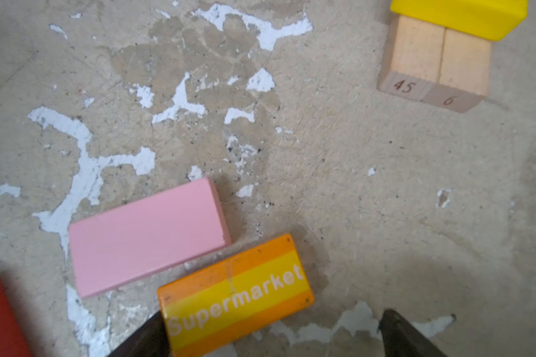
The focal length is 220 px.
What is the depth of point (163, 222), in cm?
9.3
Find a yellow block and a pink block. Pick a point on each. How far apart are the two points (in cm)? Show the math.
Yellow block: at (486, 18), depth ≈ 10.7 cm
Pink block: at (130, 242), depth ≈ 9.1 cm
Offset across the image ≈ 18.7 cm
Depth offset = 10.7 − 9.1 = 1.6 cm
Total distance = √(offset across the image² + depth offset²) = √(18.7² + 1.6²) = 18.8 cm
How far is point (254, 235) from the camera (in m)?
0.108
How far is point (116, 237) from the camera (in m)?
0.091
